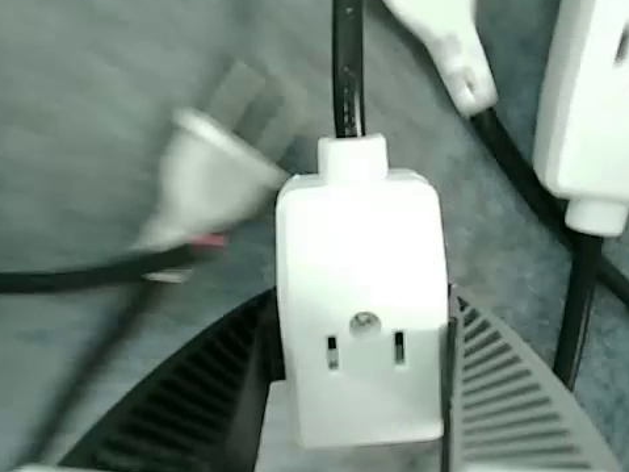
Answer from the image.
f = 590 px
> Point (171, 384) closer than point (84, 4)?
yes
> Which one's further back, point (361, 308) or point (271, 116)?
point (271, 116)
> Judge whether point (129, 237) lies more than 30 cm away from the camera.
no
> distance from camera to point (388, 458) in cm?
15.4 cm
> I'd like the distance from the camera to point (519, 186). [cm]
13.5 cm
